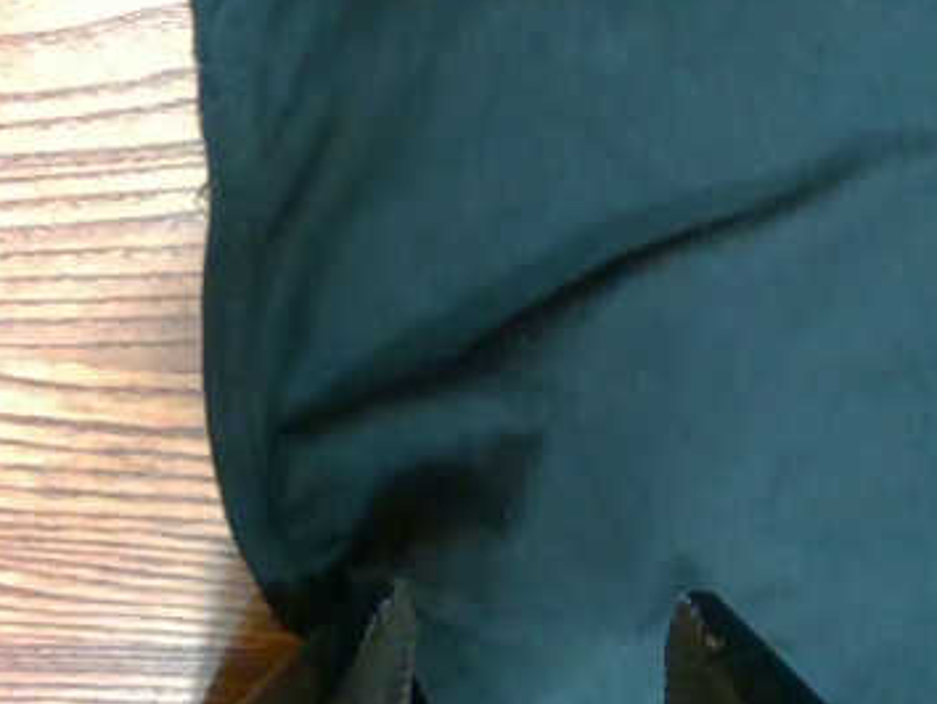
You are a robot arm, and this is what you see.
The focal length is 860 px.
**Question:** Which way is the black garment at [798, 239] from the gripper, left or right?
**Answer:** Right

**Question:** In gripper-forward terms, how far away is the black garment at [798, 239] from the tips?
**Answer:** 12.6 cm

